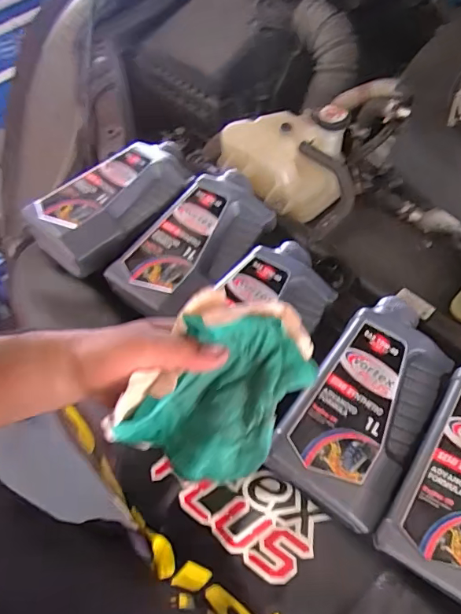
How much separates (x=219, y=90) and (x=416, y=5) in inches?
26.48

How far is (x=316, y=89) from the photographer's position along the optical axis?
91.7 cm

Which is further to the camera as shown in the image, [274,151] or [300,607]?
[274,151]

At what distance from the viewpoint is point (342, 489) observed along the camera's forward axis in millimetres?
413

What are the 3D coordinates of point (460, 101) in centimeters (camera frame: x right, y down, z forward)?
(29.2, -26.1, 59.4)

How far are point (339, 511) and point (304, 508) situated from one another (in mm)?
39

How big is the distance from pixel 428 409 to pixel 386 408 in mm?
55

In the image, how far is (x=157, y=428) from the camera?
1.203 ft

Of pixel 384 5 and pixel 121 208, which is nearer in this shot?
pixel 121 208

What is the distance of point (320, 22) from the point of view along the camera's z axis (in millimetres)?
828

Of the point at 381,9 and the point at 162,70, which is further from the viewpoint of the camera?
the point at 381,9

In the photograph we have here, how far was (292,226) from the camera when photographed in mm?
631

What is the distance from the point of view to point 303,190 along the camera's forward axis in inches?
25.24

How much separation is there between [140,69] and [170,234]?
20.03 inches

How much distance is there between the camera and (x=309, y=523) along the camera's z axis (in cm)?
43.4

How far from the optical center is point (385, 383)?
1.477 feet

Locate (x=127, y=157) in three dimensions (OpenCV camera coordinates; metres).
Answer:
(-0.138, -0.200, 0.641)

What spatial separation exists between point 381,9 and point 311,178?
31.99 inches

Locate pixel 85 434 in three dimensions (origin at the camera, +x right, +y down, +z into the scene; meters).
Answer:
(-0.176, 0.155, 0.579)

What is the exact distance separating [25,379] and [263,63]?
0.71 m

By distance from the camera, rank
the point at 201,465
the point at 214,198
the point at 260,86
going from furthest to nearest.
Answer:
the point at 260,86, the point at 214,198, the point at 201,465

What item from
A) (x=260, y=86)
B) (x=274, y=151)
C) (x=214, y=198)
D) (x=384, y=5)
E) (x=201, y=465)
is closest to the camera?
(x=201, y=465)

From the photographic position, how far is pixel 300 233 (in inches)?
24.50
